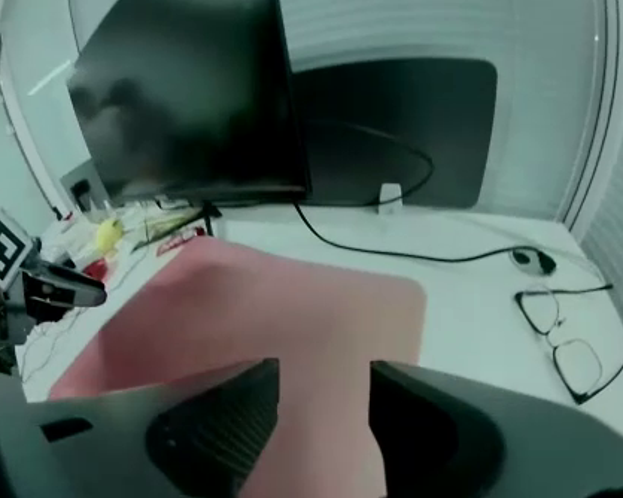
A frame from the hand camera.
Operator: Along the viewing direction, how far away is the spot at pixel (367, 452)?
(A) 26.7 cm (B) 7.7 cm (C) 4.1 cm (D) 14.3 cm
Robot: (D) 14.3 cm
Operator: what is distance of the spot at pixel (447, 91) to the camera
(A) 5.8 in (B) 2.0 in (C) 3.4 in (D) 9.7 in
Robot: (D) 9.7 in
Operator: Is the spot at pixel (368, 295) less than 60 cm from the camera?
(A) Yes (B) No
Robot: (A) Yes
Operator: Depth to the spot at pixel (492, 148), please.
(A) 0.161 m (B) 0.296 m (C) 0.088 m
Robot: (B) 0.296 m
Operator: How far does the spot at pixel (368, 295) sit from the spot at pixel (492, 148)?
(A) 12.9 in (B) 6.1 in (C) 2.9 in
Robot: (A) 12.9 in
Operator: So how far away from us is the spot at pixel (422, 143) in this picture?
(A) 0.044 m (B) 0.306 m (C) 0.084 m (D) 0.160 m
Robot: (B) 0.306 m
